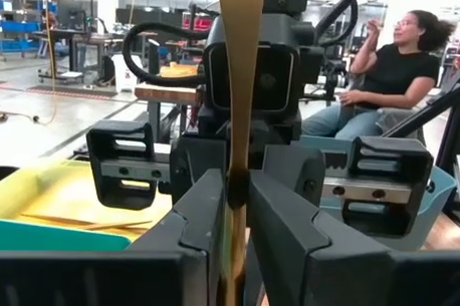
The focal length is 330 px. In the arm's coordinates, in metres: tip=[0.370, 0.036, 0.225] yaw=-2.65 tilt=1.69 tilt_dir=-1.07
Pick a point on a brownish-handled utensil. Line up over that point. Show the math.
Brownish-handled utensil: pixel (242, 45)
Spot straight below the gripper: (238, 184)
Error right in the image ~ -0.004 m
Error up in the image ~ -0.010 m (measured parallel to the ground, though from here the point appears above the landing spot)
Image right, in the arm's axes = (cos(yaw), sin(yaw)) = (cos(-2.65), sin(-2.65)) = (-0.882, -0.472)
Image up, in the arm's axes = (-sin(yaw), cos(yaw)) = (0.472, -0.882)
Move = error right * image right + error up * image up = -0.004 * (-0.882, -0.472) + (-0.010) * (0.472, -0.882) = (-0.001, 0.011) m
New position = tip + move = (0.370, 0.036) + (-0.001, 0.011) = (0.369, 0.047) m
Length of the move = sqrt((-0.001)**2 + 0.011**2) = 0.011 m
Lined up before moving (within 0.02 m)? 0.011 < 0.02, so yes
